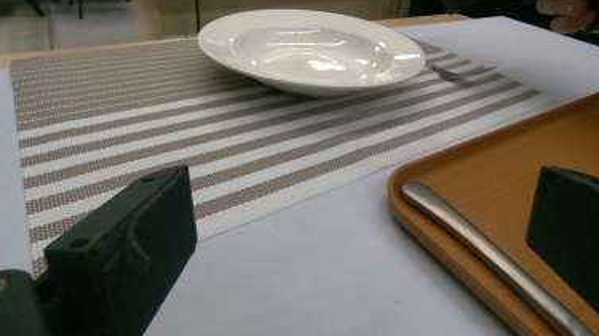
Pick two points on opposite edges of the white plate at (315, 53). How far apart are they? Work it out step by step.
Real size ≈ 19.9 cm
Edges: (198, 40), (422, 65)
Size in the image = √((422 − 198)² + (65 − 40)²) = 225 px
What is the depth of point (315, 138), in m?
0.261
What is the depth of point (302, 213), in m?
0.198
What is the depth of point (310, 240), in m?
0.183
